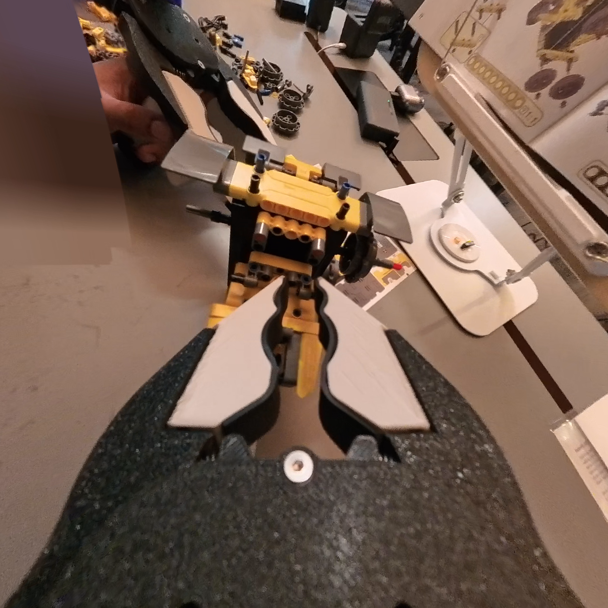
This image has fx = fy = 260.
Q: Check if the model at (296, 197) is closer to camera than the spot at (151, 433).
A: No.
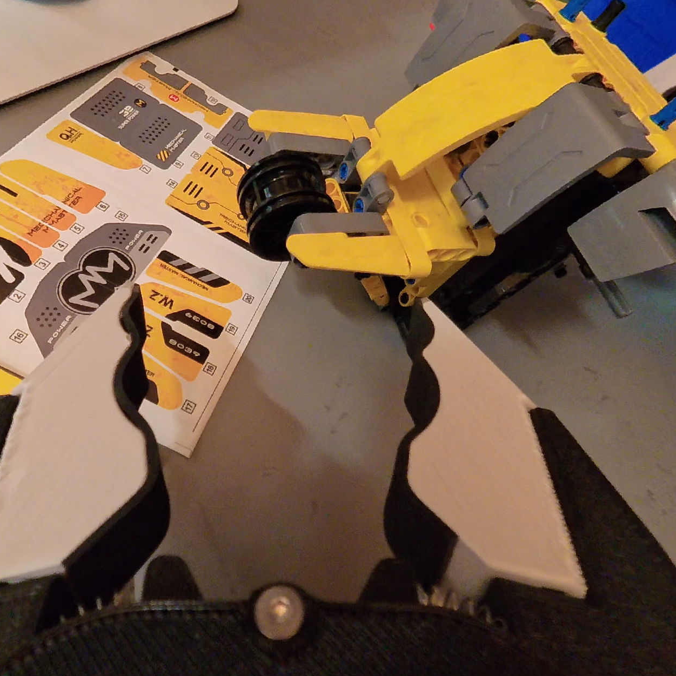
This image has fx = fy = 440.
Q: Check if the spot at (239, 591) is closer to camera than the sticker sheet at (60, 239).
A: Yes.
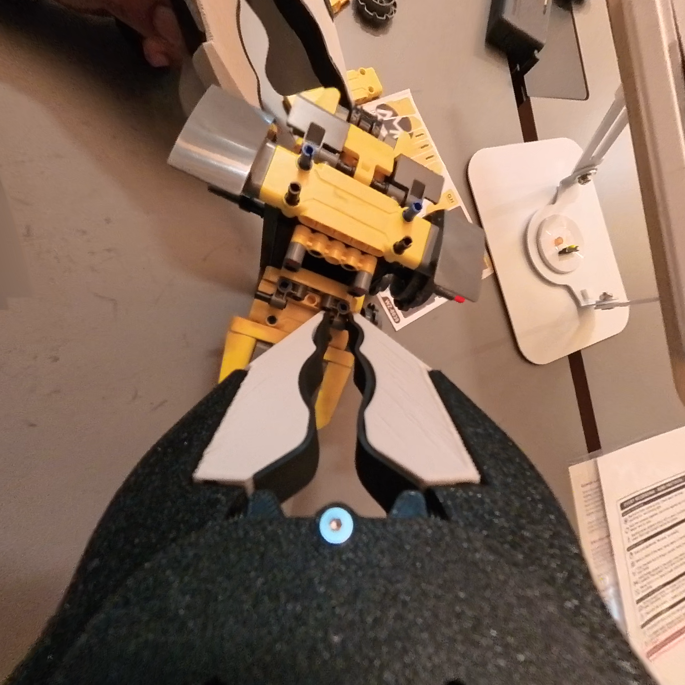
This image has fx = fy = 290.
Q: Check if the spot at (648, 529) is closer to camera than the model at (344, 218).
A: No.
